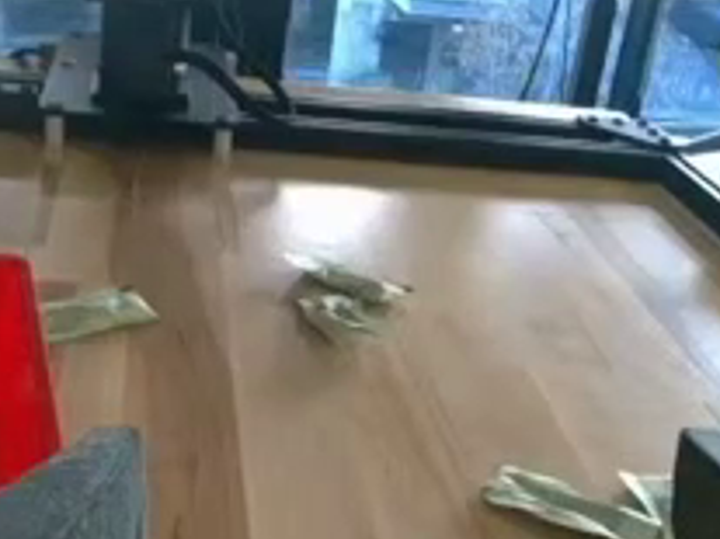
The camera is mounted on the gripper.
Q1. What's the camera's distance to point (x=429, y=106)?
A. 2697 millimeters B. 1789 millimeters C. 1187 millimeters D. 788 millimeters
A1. D.

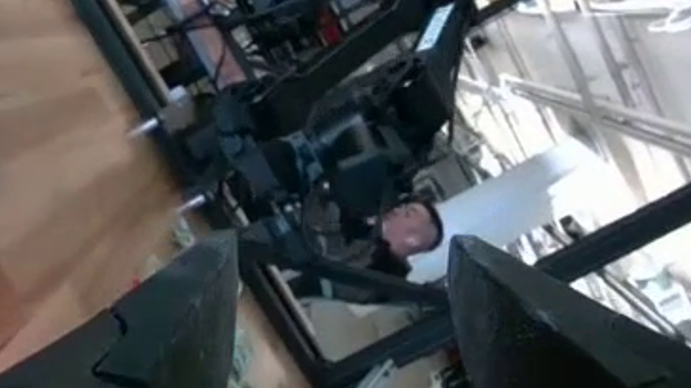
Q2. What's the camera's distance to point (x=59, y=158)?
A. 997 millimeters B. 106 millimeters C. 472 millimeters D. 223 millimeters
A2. C.

